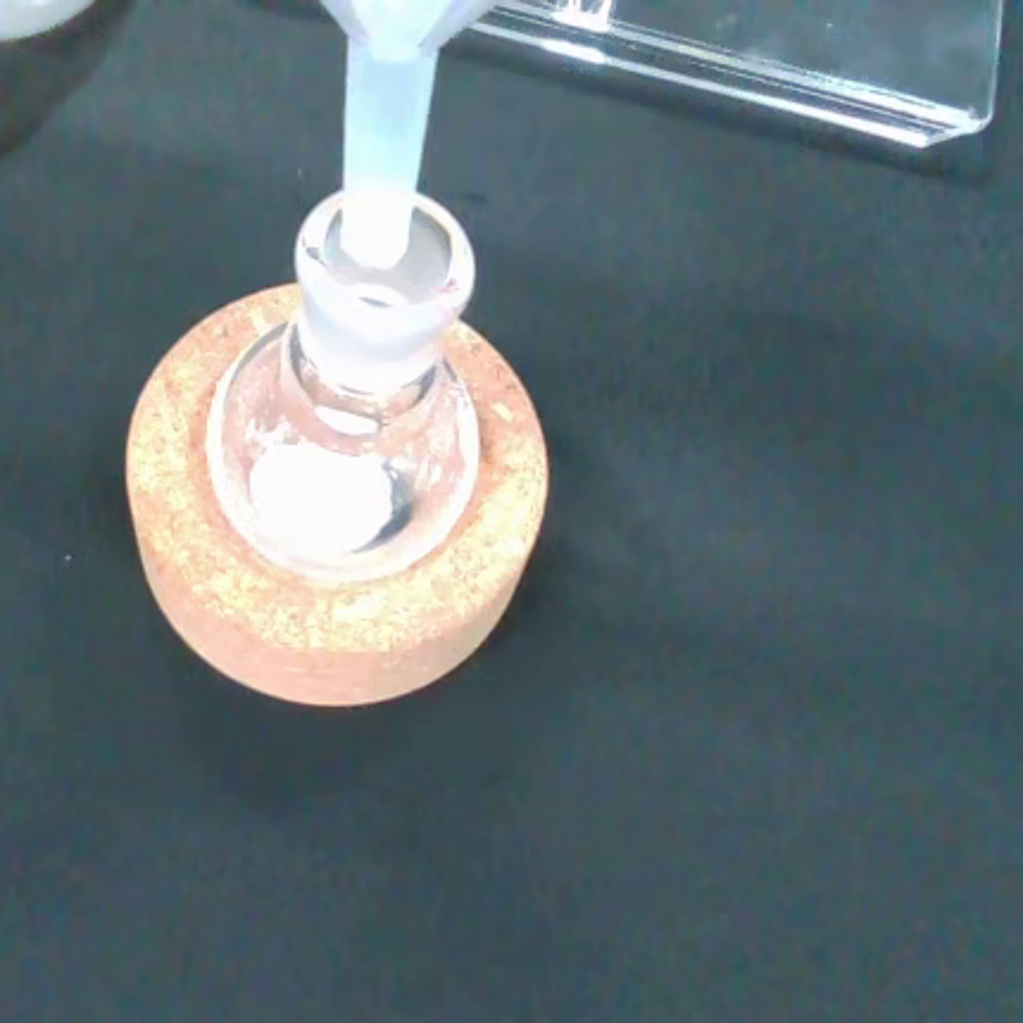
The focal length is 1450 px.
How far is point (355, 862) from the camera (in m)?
0.269
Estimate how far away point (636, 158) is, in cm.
33.8
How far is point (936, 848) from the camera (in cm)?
28.2
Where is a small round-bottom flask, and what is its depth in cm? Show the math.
Pixel: (341, 434)
Endpoints: (217, 388), (465, 388)
Size in pixels = 465 - 217 = 248 px
Actual size ≈ 4.5 cm
Distance = focal length × actual size / size in pixels = 1450 × 4.5 / 248 = 26.3 cm
